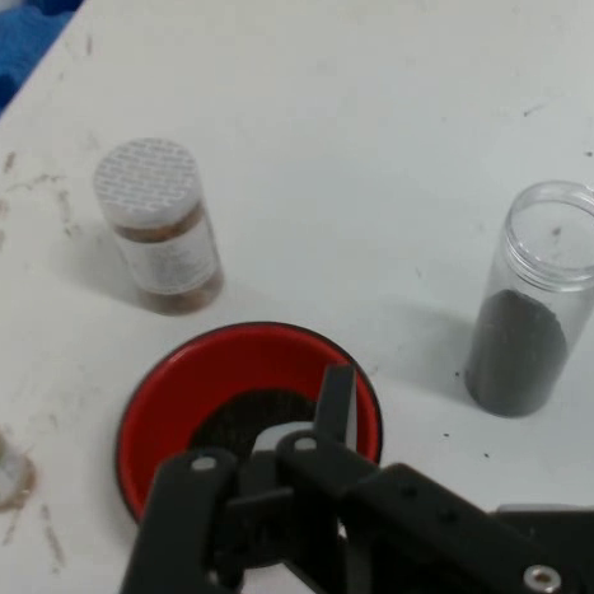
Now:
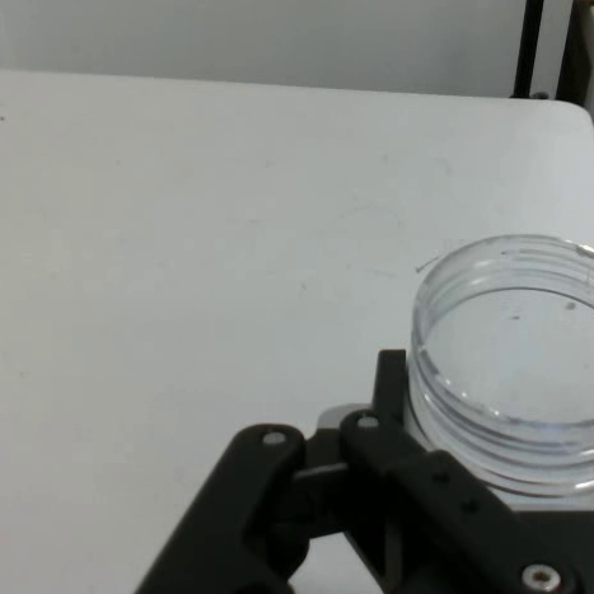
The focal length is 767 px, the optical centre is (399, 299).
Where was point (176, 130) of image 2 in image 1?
out of view
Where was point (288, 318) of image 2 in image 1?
[429, 140]
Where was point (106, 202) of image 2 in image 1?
[304, 29]
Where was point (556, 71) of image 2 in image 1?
out of view
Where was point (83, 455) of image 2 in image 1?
[304, 215]
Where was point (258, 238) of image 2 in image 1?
[412, 73]
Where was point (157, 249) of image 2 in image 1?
[341, 74]
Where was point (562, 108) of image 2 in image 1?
out of view
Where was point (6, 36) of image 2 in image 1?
out of view
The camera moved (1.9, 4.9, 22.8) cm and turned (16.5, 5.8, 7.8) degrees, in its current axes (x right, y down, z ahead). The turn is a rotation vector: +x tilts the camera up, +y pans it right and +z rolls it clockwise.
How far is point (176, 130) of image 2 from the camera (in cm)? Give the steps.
Same point in image 1: out of view, so can't triangulate
Depth by eye ~ 64.0 cm
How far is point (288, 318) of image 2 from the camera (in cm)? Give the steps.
Same point in image 1: (429, 140)
Lens distortion: small
Corrected for the turn = (429, 140) rotated by (-16.5, -5.8, -7.8) degrees = (345, 365)
Disparity in x = 345 - 288 = 57 px
Pixels from centre = 345 - 399 = -54 px
Depth = (focal length * move right - pixels from centre * move ahead) / disparity = (767 * 1.9 - (-54) * 22.8) / 57 = (1457.3 - (-1231.2)) / 57 = 2688.5 / 57 = 47.2 cm
